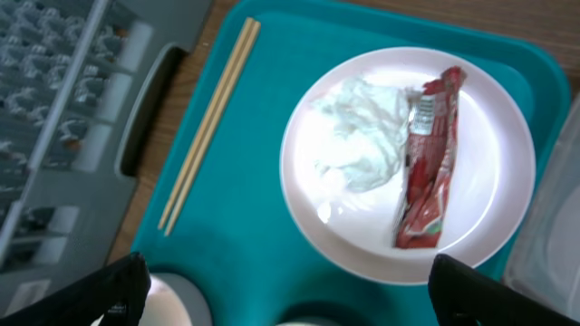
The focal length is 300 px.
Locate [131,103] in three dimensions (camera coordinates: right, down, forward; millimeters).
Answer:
(-156, -58, 293)

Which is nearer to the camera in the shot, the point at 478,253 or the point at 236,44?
the point at 478,253

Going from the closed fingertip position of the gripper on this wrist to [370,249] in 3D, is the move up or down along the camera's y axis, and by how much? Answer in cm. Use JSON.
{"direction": "down", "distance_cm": 3.8}

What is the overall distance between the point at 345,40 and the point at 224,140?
0.154 meters

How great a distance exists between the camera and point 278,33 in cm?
29.8

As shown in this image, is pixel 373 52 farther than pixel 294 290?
No

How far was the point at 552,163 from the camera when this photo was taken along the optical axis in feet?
0.677

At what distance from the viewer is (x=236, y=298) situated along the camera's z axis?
279 millimetres

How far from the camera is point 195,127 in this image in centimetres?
30.9

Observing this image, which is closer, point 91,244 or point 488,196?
point 488,196

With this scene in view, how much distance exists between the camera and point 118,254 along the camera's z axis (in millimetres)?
330

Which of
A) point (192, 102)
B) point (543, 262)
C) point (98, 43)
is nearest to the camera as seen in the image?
point (543, 262)

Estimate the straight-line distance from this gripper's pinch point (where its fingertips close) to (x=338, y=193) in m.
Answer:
0.168

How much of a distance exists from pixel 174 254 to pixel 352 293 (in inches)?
7.16

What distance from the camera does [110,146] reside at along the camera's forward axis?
28.8 centimetres

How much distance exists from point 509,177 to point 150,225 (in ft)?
1.060

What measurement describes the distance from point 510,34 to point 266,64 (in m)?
0.211

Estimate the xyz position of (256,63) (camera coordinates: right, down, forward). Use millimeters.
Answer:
(-31, -100, 302)

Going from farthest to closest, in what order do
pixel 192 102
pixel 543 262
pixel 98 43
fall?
1. pixel 192 102
2. pixel 98 43
3. pixel 543 262

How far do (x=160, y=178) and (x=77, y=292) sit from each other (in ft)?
0.833

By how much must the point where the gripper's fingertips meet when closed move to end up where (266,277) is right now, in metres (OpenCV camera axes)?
(-0.019, 0.073, 0.177)

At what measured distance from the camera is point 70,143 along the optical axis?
258 millimetres

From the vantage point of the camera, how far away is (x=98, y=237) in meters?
0.314

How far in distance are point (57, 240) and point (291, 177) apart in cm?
23.0

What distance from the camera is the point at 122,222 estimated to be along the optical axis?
13.14 inches

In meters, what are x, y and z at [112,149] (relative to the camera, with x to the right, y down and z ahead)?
(-0.175, -0.012, 0.292)

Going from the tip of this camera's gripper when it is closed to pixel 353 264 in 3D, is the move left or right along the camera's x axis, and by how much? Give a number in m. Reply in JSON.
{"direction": "right", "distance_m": 0.054}
